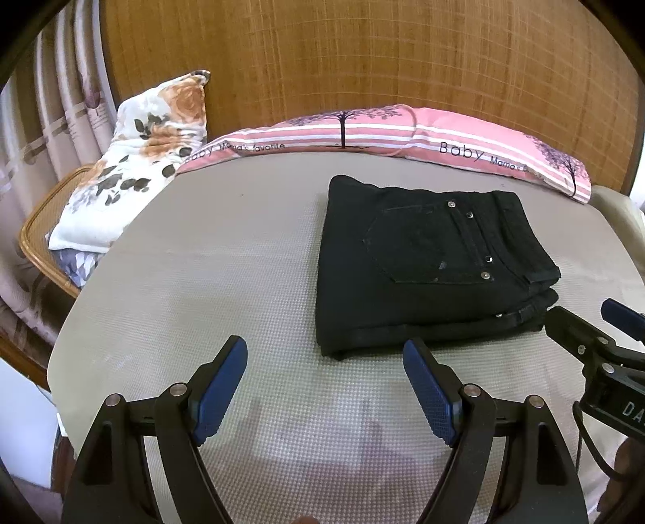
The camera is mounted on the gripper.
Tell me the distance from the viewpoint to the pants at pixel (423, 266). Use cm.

Roughly 24 centimetres.

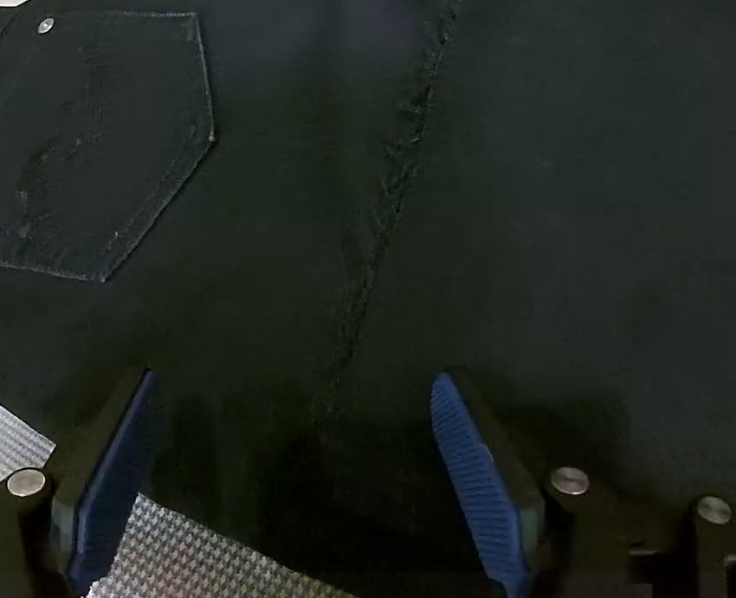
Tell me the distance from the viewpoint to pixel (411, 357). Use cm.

Roughly 14 centimetres.

